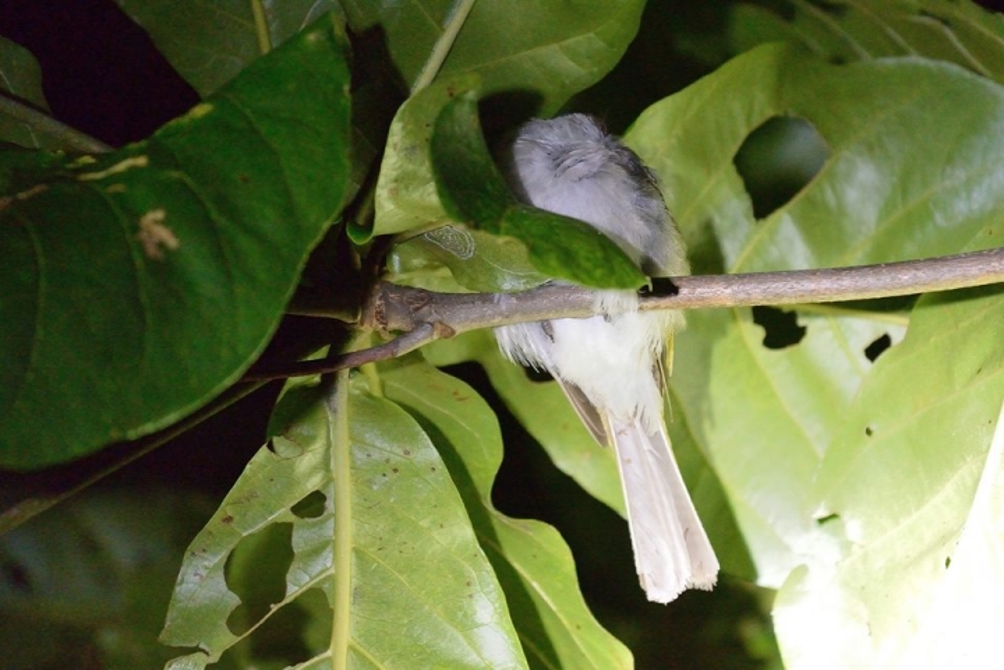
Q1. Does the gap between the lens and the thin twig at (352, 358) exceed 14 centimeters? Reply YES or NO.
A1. YES.

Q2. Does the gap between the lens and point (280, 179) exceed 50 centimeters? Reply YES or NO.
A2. NO.

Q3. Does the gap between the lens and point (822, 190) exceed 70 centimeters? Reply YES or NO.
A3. NO.

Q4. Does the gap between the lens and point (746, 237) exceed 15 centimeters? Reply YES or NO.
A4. YES.

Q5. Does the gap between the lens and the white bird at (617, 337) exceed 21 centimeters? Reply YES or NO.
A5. YES.

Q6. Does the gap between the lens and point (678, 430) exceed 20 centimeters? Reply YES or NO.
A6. YES.

